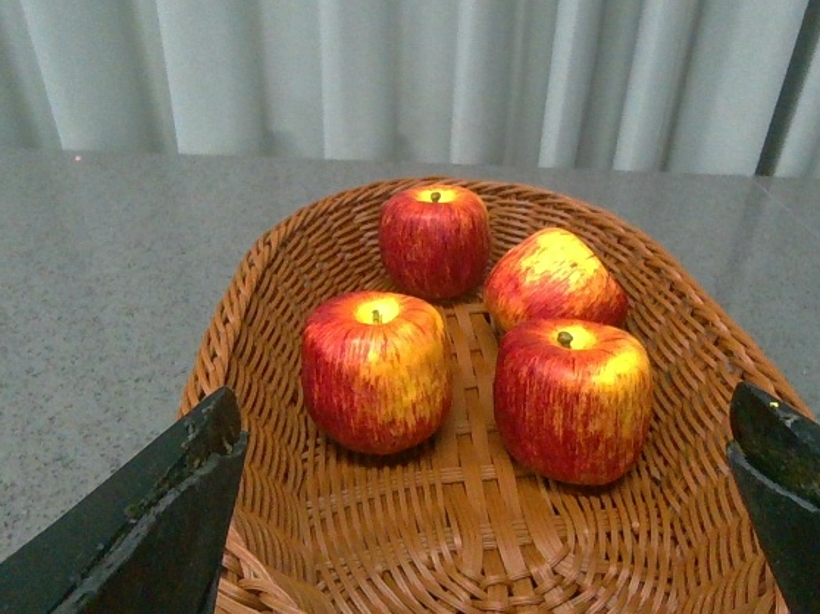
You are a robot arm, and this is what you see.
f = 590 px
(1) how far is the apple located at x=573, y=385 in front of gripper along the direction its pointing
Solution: about 9.5 cm
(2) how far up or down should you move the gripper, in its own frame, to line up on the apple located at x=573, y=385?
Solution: down by 8.5 cm
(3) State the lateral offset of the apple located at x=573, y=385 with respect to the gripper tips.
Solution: right by 4.9 cm
